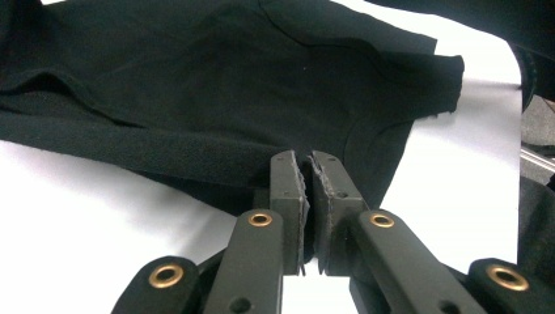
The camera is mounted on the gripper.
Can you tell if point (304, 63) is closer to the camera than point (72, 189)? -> No.
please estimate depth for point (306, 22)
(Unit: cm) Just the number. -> 30.2
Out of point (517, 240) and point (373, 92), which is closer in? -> point (517, 240)
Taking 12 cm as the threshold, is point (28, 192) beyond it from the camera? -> Yes.
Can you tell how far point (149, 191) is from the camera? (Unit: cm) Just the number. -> 16.5
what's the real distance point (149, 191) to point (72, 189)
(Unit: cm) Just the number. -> 4.2
